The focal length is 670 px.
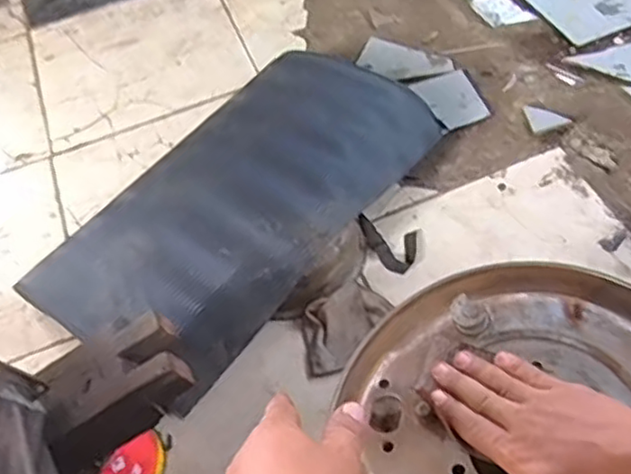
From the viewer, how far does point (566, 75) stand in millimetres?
1169

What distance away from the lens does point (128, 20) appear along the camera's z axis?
144.5cm

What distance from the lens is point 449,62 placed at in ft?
4.060

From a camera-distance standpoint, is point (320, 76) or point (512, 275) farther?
point (320, 76)

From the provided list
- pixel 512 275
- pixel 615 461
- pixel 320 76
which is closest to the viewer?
pixel 615 461

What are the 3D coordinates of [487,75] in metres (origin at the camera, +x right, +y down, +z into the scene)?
(0.316, -0.295, 1.200)

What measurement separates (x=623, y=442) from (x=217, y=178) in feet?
2.332

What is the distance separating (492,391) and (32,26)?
4.418 feet

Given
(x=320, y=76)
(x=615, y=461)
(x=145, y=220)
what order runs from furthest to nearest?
1. (x=320, y=76)
2. (x=145, y=220)
3. (x=615, y=461)

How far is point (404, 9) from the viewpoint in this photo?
4.428ft

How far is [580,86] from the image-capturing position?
3.755 ft

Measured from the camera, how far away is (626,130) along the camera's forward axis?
42.33 inches

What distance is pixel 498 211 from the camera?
3.369ft

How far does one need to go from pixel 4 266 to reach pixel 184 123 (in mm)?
381

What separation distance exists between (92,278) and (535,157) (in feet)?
2.298

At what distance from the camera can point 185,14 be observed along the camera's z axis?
1432mm

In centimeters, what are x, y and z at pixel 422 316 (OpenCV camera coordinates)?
(9.3, 6.8, 56.5)

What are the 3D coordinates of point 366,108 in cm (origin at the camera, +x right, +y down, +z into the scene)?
(8.3, -20.0, 104.6)

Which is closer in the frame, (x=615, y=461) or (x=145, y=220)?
(x=615, y=461)

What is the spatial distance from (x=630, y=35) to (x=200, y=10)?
0.862m

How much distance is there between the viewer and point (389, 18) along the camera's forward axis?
4.389 ft

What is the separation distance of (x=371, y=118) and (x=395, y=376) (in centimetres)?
58.9

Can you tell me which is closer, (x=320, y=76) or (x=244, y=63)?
(x=320, y=76)
